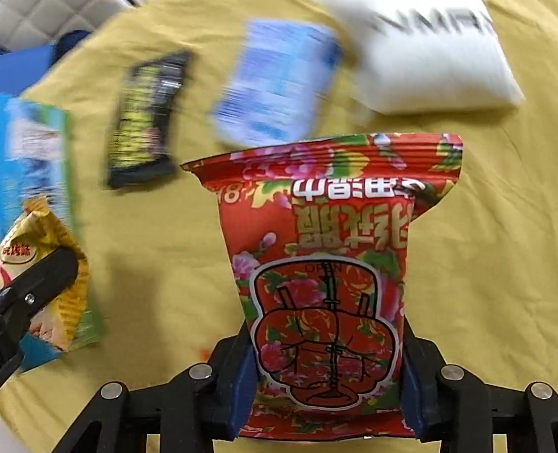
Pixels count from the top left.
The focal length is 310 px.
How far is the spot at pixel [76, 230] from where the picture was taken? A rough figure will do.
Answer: Maybe 10 inches.
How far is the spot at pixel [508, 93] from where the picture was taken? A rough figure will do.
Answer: Maybe 5 inches.
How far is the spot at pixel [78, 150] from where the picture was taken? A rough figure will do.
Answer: Maybe 10 inches.
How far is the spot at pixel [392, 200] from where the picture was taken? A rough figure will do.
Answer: Maybe 3 inches.
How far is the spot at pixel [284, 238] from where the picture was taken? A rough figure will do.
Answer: Maybe 3 inches.
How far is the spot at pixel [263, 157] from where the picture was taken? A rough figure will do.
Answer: Maybe 3 inches.
